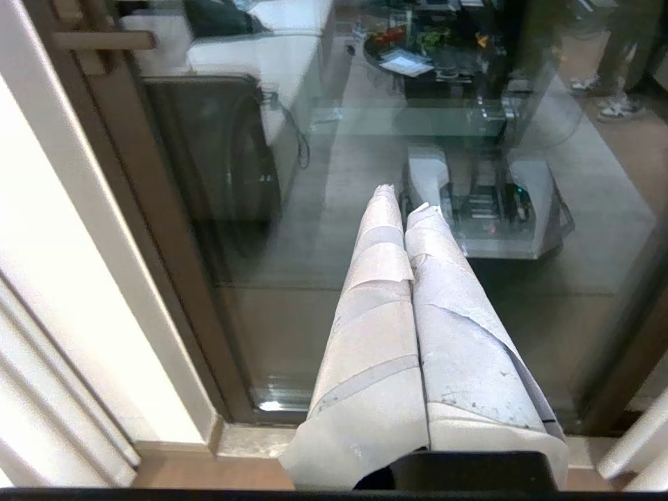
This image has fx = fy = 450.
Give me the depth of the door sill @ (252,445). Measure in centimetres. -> 124.8 cm
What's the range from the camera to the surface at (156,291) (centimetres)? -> 94.2 cm
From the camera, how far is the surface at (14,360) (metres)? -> 0.841 m
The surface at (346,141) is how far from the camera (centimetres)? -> 68.2 cm
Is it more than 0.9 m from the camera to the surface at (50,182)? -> No
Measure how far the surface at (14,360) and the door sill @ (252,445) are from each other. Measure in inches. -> 25.0 in
